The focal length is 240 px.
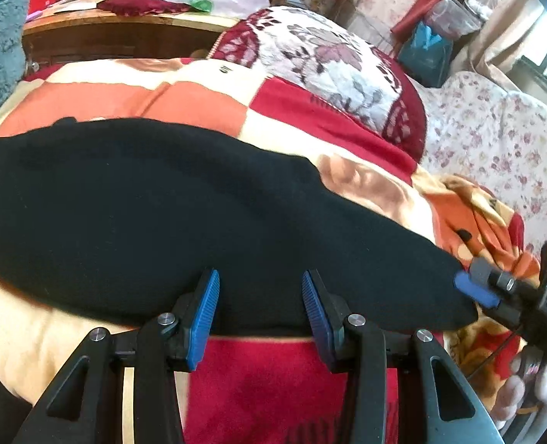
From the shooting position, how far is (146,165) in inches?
5.30

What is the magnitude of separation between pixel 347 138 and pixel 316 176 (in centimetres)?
16.7

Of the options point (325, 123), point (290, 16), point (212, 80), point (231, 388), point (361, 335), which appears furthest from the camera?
point (290, 16)

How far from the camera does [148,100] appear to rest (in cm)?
19.9

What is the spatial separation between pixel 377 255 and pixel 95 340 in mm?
208

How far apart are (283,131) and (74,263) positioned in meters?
0.233

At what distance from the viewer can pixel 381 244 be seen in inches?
8.05

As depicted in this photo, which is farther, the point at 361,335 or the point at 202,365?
the point at 202,365

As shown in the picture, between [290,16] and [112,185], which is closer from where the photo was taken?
[112,185]

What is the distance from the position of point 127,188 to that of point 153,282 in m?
0.061

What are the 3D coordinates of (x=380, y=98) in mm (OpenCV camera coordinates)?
(229, -257, 412)

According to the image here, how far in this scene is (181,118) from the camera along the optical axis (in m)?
0.188

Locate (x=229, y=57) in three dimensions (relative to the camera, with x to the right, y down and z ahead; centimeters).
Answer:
(-7.6, -29.7, 34.7)

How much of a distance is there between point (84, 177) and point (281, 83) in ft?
0.994

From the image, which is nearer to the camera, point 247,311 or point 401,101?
point 247,311

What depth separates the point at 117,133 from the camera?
131 millimetres

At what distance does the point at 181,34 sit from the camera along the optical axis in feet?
1.484

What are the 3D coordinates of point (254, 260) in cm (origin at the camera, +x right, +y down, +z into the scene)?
(-1.2, 2.3, 14.2)

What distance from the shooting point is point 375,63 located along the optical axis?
439mm

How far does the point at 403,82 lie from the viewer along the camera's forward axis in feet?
1.518

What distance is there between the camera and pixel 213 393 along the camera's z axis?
111mm

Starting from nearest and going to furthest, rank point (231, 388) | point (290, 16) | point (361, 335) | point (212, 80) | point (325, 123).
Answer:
point (361, 335)
point (231, 388)
point (212, 80)
point (325, 123)
point (290, 16)

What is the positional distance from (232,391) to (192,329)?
0.260 feet
